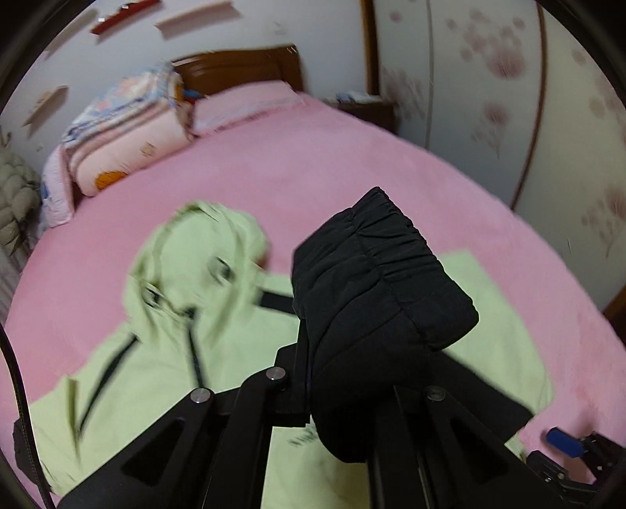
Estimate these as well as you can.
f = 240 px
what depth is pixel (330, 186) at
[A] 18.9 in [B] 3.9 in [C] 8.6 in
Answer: A
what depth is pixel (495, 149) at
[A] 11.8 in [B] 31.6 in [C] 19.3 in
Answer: B
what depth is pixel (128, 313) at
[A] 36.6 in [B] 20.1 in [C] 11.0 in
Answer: C
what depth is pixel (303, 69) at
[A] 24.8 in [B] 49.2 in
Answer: B
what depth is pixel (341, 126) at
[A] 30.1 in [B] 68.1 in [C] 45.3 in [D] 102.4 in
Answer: A
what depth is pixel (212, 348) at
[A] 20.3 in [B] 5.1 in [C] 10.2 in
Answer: C
